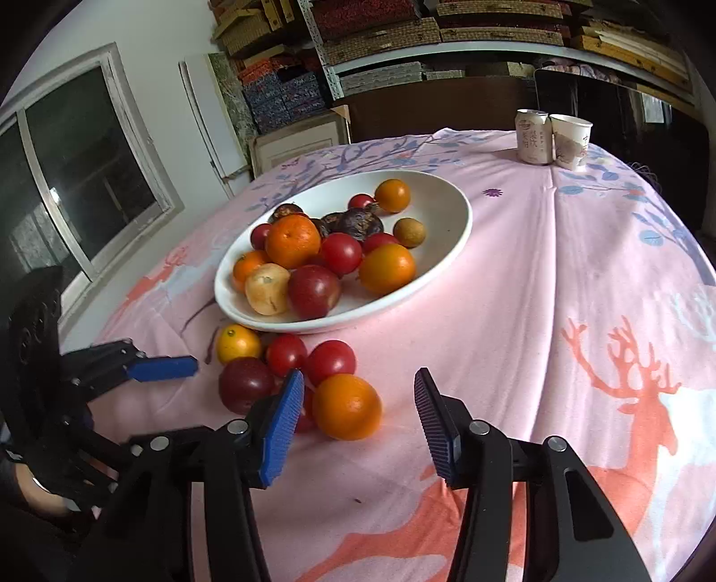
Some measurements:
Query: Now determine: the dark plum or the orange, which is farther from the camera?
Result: The dark plum is further.
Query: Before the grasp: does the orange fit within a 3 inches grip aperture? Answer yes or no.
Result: yes
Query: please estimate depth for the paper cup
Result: About 10.6 inches from the camera.
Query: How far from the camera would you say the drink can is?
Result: That's 12.2 inches.
